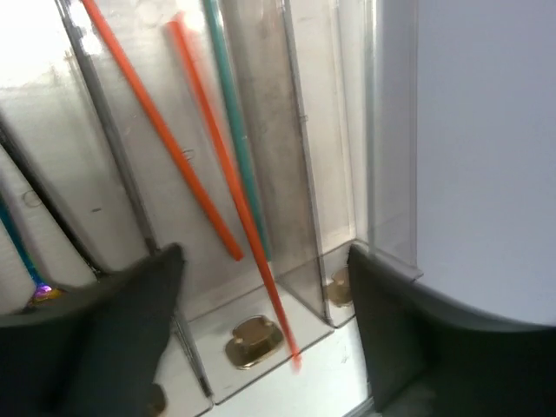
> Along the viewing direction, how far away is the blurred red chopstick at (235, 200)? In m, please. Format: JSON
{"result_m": 0.22}
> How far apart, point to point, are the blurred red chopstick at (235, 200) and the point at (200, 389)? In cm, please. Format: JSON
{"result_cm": 11}
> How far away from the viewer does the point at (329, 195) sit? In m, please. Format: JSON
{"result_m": 0.26}
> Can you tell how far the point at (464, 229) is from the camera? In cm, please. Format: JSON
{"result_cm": 28}
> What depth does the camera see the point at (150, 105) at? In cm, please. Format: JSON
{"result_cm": 17}
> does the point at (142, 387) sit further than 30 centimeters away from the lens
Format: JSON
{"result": false}
